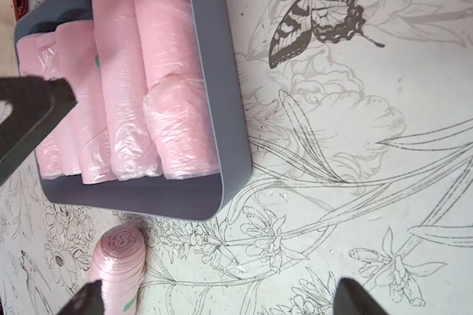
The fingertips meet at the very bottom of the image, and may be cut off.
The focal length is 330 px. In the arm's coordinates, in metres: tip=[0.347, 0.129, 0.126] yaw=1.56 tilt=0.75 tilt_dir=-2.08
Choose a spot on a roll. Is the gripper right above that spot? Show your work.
Roll: at (135, 159)
Where the gripper would land: (353, 189)
Error right in the image ≈ -0.140 m
Error up in the image ≈ 0.002 m
Image right, in the arm's axes = (cos(yaw), sin(yaw)) = (cos(1.56), sin(1.56)) = (0.011, 1.000)
Image up, in the arm's axes = (-sin(yaw), cos(yaw)) = (-1.000, 0.011)
Move = error right · image right + error up · image up = -0.140 · (0.011, 1.000) + 0.002 · (-1.000, 0.011) = (-0.004, -0.140) m
Goal = tip + move = (0.347, 0.129) + (-0.004, -0.140) = (0.343, -0.011) m
Distance to move = √((-0.004)² + (-0.140)²) = 0.140 m
Lined up (within 0.02 m)? 0.140 ≥ 0.02, so no
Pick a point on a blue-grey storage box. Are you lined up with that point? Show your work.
Blue-grey storage box: at (167, 199)
Where the gripper would land: (353, 189)
Error right in the image ≈ -0.137 m
Error up in the image ≈ -0.033 m
Image right, in the arm's axes = (cos(yaw), sin(yaw)) = (cos(1.56), sin(1.56)) = (0.011, 1.000)
Image up, in the arm's axes = (-sin(yaw), cos(yaw)) = (-1.000, 0.011)
Move = error right · image right + error up · image up = -0.137 · (0.011, 1.000) + (-0.033) · (-1.000, 0.011) = (0.031, -0.137) m
Goal = tip + move = (0.347, 0.129) + (0.031, -0.137) = (0.378, -0.008) m
Distance to move = √(0.031² + (-0.137)²) = 0.140 m
Lined up (within 0.02 m)? 0.140 ≥ 0.02, so no
